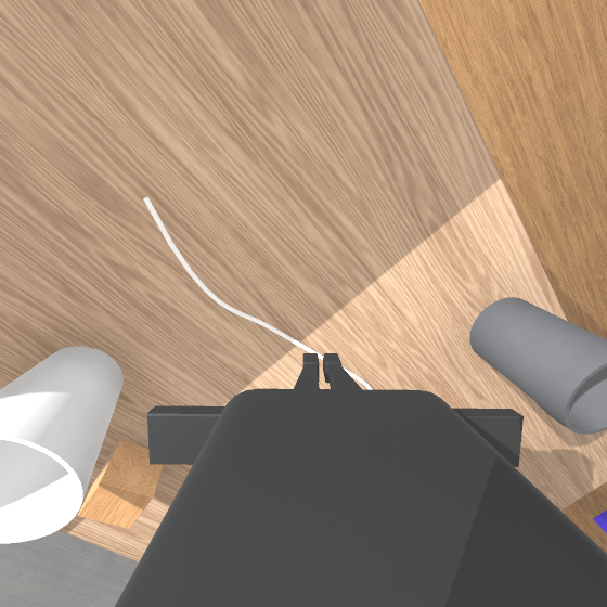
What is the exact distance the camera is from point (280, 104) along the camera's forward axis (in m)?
0.205

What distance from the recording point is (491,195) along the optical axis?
0.254 m

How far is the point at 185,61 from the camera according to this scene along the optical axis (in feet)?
0.620

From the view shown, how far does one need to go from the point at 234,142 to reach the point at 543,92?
4.494 feet

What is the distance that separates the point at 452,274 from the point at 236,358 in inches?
7.96

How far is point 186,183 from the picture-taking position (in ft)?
0.705

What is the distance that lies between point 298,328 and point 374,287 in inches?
2.91

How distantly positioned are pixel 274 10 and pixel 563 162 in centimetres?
145.4

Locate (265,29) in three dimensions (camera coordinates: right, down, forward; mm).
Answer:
(-23, -164, 189)

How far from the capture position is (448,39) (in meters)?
0.970

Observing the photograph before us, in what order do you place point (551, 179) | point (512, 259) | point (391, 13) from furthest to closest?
1. point (551, 179)
2. point (512, 259)
3. point (391, 13)

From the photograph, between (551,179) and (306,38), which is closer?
(306,38)

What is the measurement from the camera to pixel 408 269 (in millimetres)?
268

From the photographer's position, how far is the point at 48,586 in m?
0.432

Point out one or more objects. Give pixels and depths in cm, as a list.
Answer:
- cube (121,487): 25.5 cm
- mug (546,361): 23.0 cm
- cup (60,427): 17.5 cm

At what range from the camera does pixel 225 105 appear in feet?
0.659

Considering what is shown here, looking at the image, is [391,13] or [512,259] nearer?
[391,13]

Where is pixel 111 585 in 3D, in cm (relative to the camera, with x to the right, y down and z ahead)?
(-29.8, 43.7, 48.8)
